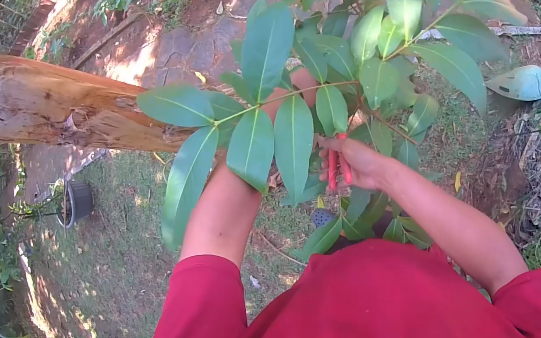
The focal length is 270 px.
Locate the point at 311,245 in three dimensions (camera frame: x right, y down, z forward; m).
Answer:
(0.106, 0.206, 0.696)

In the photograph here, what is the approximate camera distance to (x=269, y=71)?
1.071ft

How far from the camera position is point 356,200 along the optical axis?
19.33 inches

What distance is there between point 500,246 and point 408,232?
24.7 centimetres

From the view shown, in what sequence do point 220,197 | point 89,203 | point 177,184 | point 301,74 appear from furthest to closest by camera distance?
1. point 89,203
2. point 301,74
3. point 177,184
4. point 220,197

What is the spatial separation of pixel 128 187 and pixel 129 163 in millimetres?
172

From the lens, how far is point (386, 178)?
0.390 meters

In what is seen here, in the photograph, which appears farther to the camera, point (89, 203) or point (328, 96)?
point (89, 203)

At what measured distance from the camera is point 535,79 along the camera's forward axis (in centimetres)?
82.4

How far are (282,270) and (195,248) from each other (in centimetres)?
137.5

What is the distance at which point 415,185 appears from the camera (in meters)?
0.360

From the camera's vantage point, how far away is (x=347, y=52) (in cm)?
39.8

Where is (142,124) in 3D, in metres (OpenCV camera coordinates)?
(-0.310, -0.107, 0.584)

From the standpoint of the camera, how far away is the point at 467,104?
1224 mm

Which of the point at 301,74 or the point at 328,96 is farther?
the point at 301,74

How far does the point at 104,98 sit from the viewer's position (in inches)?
18.16

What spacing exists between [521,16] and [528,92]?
3.770ft

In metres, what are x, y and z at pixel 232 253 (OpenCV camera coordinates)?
(-0.048, 0.099, 0.308)

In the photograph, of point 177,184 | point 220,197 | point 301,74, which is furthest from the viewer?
point 301,74

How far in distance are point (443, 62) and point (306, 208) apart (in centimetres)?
128.0

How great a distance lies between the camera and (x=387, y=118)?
0.463m

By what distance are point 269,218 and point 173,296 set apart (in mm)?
1304
